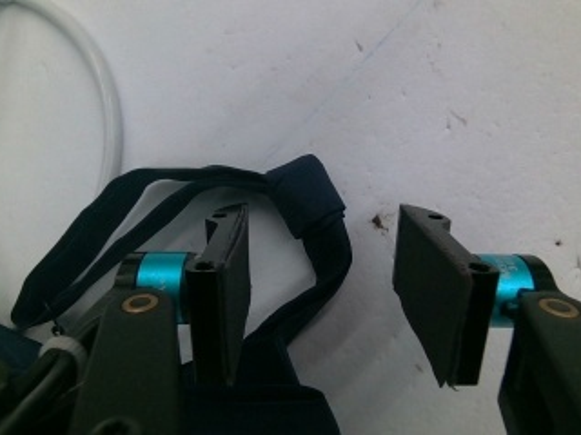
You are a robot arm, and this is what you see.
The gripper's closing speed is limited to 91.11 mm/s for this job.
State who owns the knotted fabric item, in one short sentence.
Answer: I can't tell from the photo who owns the knotted fabric item.
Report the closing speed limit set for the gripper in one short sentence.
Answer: The gripper's closing speed limit is 91.11 mm/s.
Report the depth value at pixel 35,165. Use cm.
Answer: Depth: 13.8 centimetres.
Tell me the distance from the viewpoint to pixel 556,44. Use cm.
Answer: 12.5 centimetres.
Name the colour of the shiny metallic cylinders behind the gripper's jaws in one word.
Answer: Turquoise
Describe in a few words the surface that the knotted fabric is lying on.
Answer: A white surface with small dark specks
